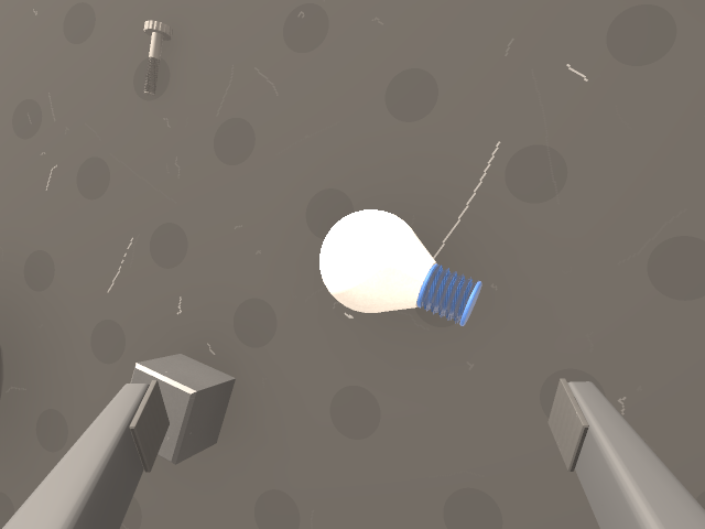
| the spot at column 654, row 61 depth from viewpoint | 16.9 cm |
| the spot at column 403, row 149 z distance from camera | 19.6 cm |
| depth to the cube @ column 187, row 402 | 18.9 cm |
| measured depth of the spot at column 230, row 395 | 21.5 cm |
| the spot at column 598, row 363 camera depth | 17.1 cm |
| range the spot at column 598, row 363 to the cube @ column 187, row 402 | 14.9 cm |
